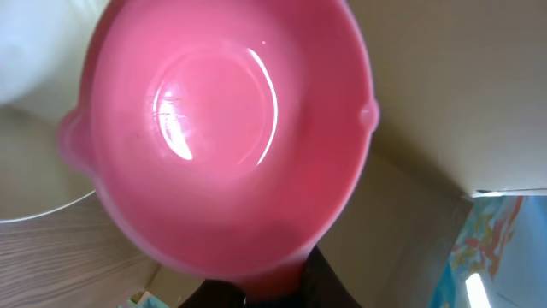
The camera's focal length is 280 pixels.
1. i need the depth for the point at column 530, row 123
1) 296mm 2) 501mm 3) 175mm
2) 501mm
2. Depth estimate for the point at column 404, row 203, please.
1) 929mm 2) 8887mm 3) 1972mm 4) 4186mm
1) 929mm
3. Find the depth of the point at column 108, row 269.
1) 1208mm 2) 560mm 3) 823mm 4) 1773mm
2) 560mm
4. Give an estimate of the distance between the point at column 491, row 217 and the point at column 404, row 203.
1) 2215mm 2) 670mm 3) 368mm 4) 1218mm
1) 2215mm
5. Tell me how far into the scene the point at column 496, row 31 sits, measured from the camera.
1) 356mm 2) 782mm
1) 356mm
6. Guess how far the point at column 458, row 247 is from the lens.
1) 1305mm 2) 2435mm
2) 2435mm
7. How far does the point at column 449, row 265 lie from the point of view of this shot?
1) 10273mm 2) 2397mm 3) 1158mm 4) 4962mm
2) 2397mm
8. In this picture, how far from the camera is the point at column 491, row 217?
1) 2485mm 2) 1461mm
1) 2485mm
